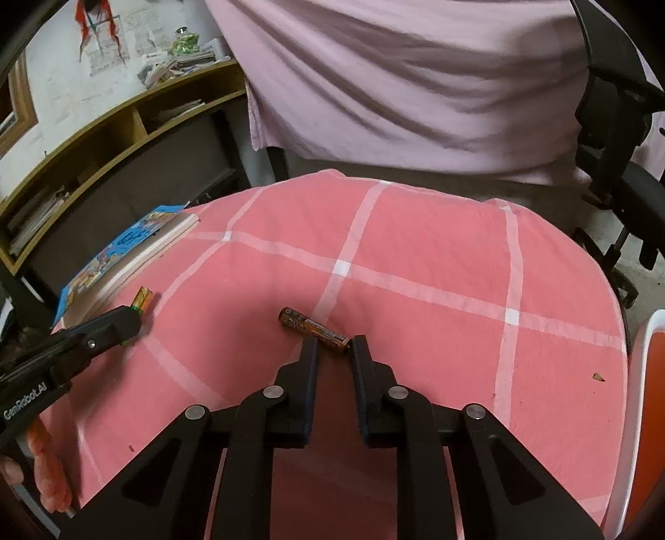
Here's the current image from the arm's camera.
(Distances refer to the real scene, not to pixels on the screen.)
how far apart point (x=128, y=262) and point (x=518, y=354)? 317 mm
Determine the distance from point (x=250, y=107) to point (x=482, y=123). 809 mm
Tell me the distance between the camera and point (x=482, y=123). 578 mm
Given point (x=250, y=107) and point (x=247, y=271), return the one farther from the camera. point (x=250, y=107)
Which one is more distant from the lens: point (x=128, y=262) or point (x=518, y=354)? point (x=128, y=262)
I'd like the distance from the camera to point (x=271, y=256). 169 mm
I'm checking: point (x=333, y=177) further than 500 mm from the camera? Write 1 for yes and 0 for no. 0
